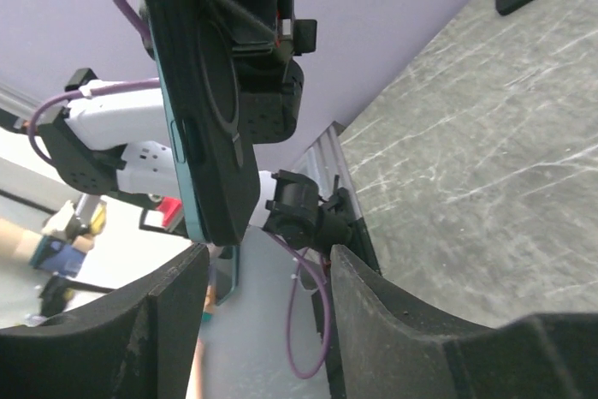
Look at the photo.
the phone near 216,171 left/right of gripper: Left.
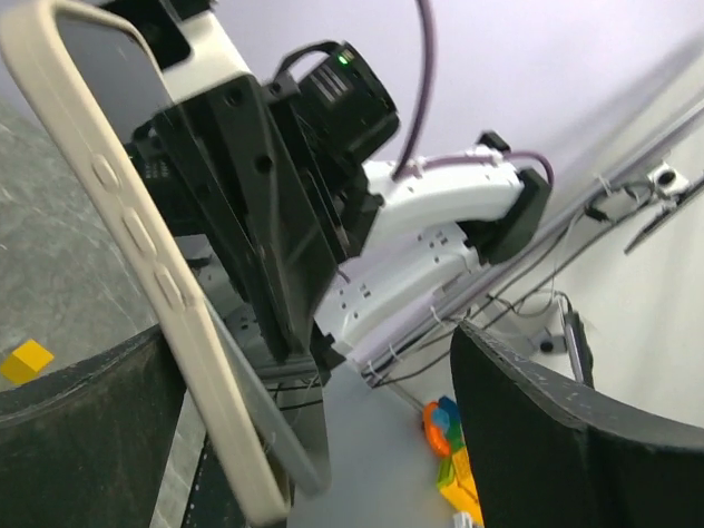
the phone near 80,100 left/right of gripper: Left.
